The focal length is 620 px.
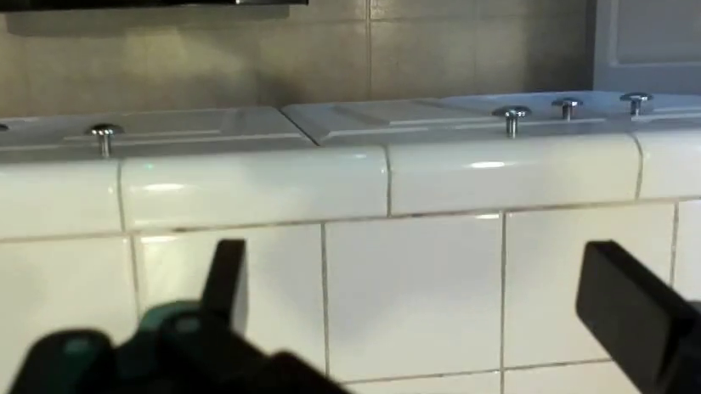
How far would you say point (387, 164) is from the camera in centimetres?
37.2

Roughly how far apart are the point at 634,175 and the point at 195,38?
3.430 ft

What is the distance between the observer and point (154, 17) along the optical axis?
4.103 ft

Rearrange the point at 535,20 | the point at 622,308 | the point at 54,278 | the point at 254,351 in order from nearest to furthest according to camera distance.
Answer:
1. the point at 254,351
2. the point at 622,308
3. the point at 54,278
4. the point at 535,20

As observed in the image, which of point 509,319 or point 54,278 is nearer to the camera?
point 54,278

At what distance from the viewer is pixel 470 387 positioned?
411 millimetres

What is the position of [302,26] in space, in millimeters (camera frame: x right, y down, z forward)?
(-99, -352, 1279)

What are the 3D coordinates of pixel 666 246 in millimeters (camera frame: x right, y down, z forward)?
(200, 32, 415)

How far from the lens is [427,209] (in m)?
0.381

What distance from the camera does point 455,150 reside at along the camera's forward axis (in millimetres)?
382

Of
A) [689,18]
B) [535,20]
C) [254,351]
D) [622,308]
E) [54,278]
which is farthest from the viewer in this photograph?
[535,20]

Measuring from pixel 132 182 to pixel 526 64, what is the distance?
1165mm

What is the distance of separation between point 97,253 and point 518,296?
0.259 meters

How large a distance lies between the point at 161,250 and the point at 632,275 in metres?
0.275

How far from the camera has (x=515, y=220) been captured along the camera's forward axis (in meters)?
0.393

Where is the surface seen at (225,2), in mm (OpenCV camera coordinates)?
(-224, -350, 1100)

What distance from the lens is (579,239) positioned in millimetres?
403

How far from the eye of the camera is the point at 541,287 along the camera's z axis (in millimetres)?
405

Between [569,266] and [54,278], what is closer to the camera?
[54,278]

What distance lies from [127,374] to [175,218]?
255 millimetres

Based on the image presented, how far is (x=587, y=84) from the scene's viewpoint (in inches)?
54.84

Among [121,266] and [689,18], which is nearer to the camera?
[121,266]

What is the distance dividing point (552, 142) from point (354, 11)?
0.966m
